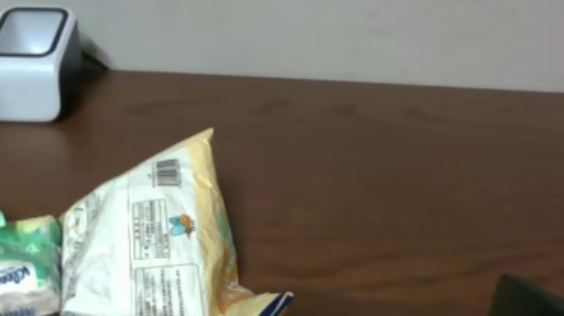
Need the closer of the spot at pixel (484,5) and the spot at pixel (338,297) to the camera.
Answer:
spot at pixel (338,297)
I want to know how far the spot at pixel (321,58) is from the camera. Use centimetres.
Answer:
59.6
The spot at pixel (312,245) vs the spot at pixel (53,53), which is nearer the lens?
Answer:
spot at pixel (312,245)
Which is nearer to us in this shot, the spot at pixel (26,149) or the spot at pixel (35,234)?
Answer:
spot at pixel (35,234)
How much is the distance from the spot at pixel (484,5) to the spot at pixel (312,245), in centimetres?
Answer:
37.0
